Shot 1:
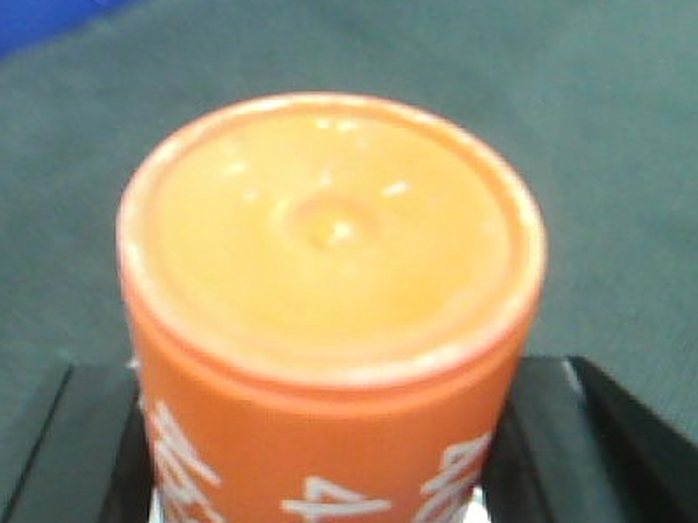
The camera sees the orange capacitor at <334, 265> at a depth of 8 centimeters.
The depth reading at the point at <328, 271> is 8 centimeters.
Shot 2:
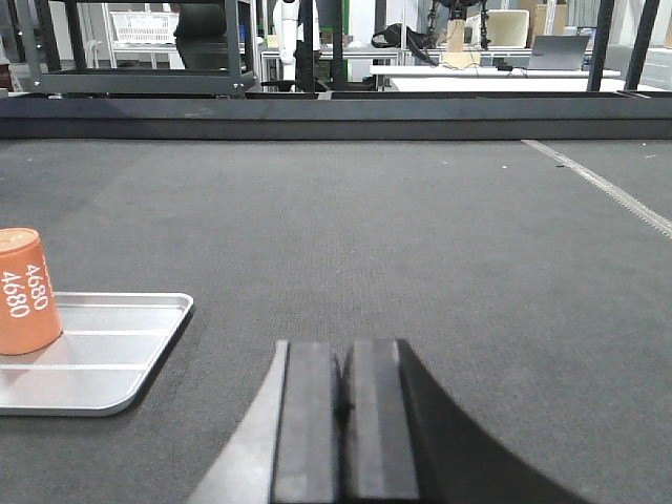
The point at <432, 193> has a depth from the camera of 72 centimeters.
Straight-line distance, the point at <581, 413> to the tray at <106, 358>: 31 centimeters.
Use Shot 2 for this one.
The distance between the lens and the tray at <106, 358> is 37 centimeters.
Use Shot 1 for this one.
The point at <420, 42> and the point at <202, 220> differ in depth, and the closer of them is the point at <202, 220>.
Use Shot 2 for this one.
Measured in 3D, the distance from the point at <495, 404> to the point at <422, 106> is 78 centimeters.
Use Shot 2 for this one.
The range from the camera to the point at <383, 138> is 102 centimeters.
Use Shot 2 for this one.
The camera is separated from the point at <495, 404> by 32 centimeters.
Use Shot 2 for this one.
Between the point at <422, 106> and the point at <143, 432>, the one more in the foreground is the point at <143, 432>.
